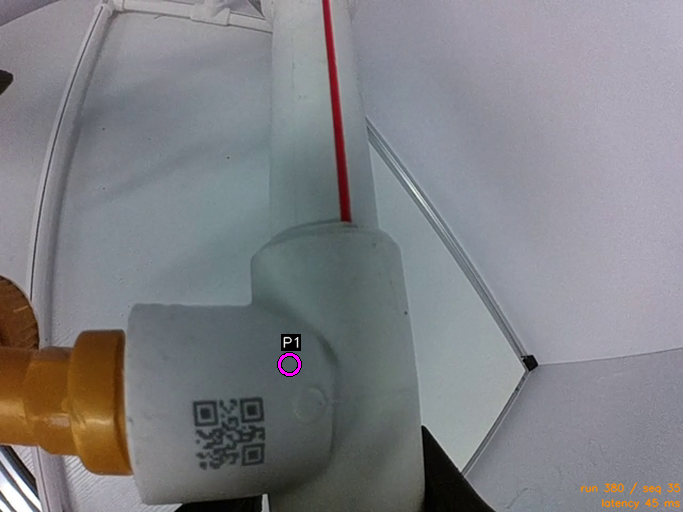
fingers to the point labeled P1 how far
roughly 2.0 in

